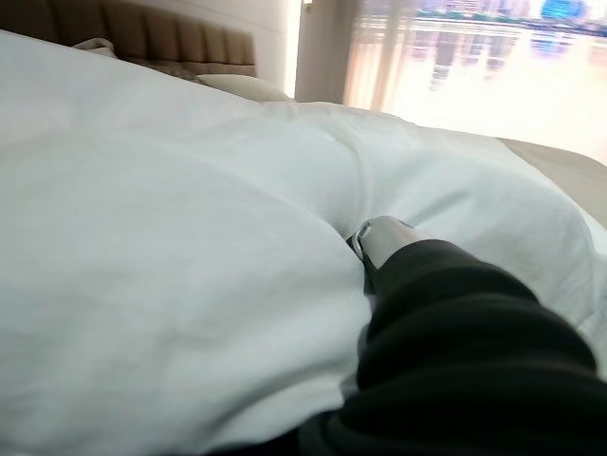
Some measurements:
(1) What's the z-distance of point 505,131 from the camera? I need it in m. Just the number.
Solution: 2.90
